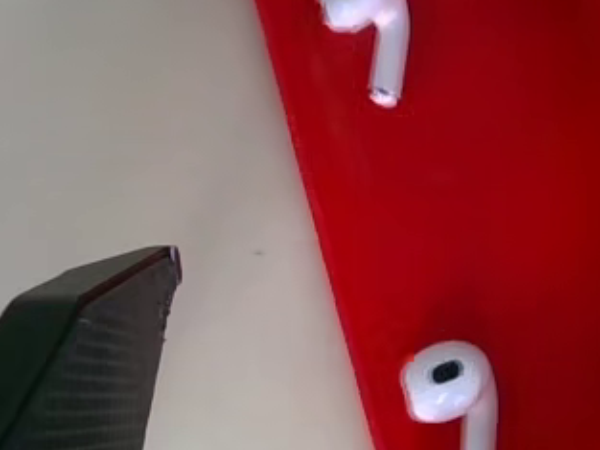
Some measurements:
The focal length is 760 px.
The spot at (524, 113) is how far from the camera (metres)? It's 0.218 m away.
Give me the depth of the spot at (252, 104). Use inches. Depth: 8.8 in.
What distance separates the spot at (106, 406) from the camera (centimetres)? Estimated at 8.0 cm.
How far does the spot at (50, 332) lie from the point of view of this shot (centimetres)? That's 7.4 cm.
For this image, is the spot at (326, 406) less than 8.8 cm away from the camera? No
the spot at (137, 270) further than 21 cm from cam No
